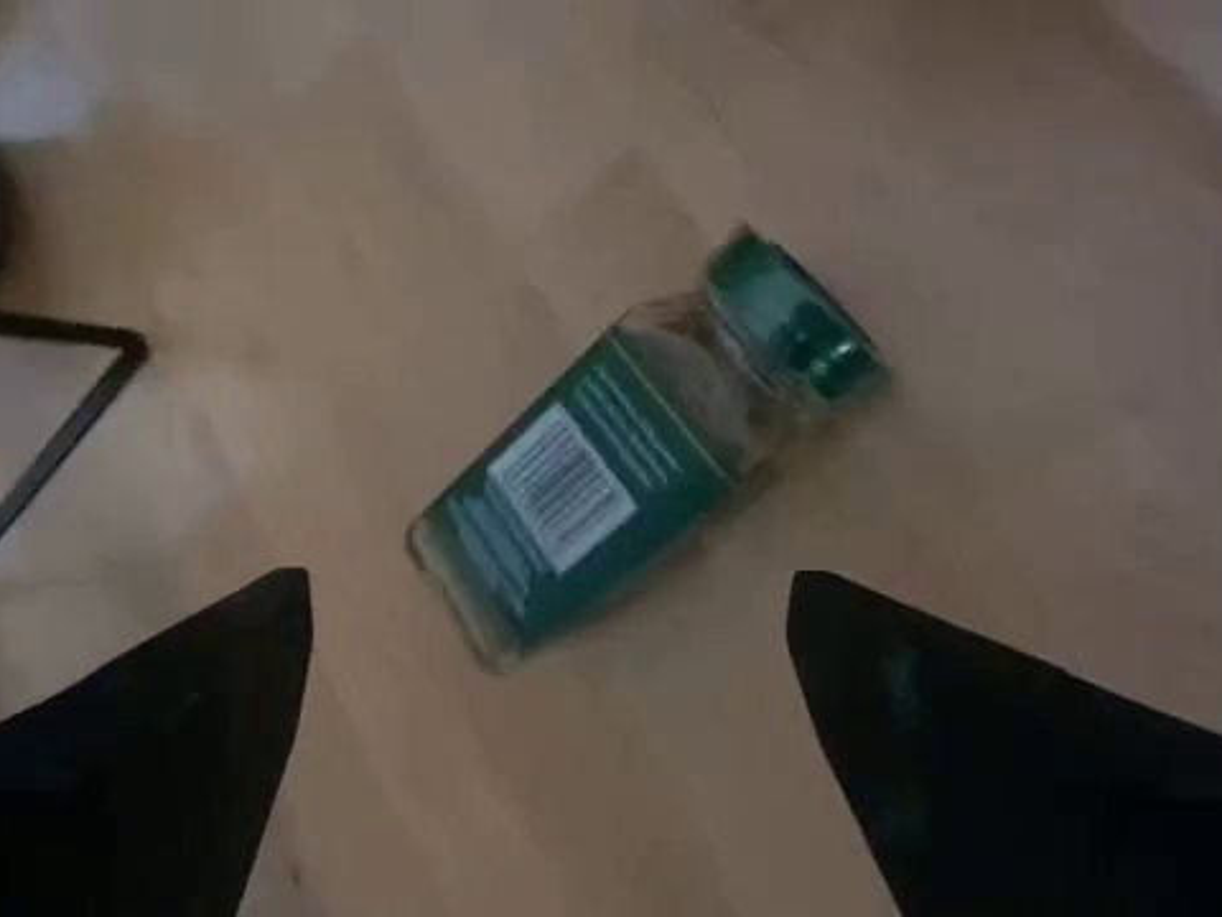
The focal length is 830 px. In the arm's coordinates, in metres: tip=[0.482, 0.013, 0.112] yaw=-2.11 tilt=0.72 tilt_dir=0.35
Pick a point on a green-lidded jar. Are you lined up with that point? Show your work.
Green-lidded jar: at (617, 469)
Spot straight below the gripper: (773, 574)
Offset right in the picture ≈ -0.017 m
Offset up in the picture ≈ 0.022 m
Picture right, in the arm's axes = (cos(yaw), sin(yaw)) = (cos(-2.11), sin(-2.11)) = (-0.513, -0.858)
Picture up, in the arm's axes = (-sin(yaw), cos(yaw)) = (0.858, -0.513)
Move = offset right × picture right + offset up × picture up = -0.017 × (-0.513, -0.858) + 0.022 × (0.858, -0.513) = (0.028, 0.003) m
Target = tip + move = (0.482, 0.013) + (0.028, 0.003) = (0.510, 0.016) m
Distance to move = √(0.028² + 0.003²) = 0.028 m
Lined up (within 0.02 m)? 0.028 ≥ 0.02, so no
